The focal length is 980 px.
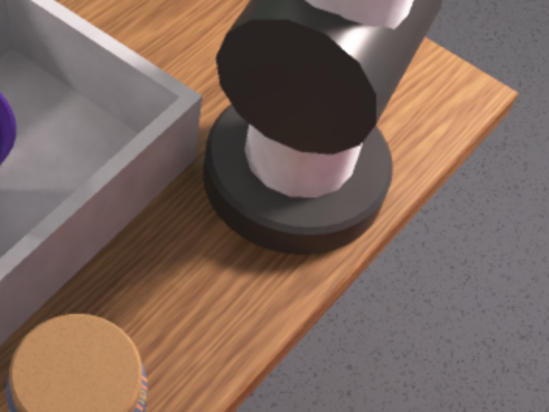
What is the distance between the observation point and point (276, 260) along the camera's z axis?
0.725 meters

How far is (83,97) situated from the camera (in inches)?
30.98

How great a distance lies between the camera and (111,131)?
2.528 feet

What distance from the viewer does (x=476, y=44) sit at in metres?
1.842

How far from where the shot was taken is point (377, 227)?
0.755 metres

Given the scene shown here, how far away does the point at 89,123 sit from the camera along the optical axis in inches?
30.40

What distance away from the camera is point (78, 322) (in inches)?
21.02

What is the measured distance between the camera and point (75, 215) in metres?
0.639

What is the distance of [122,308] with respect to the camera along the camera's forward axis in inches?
26.93
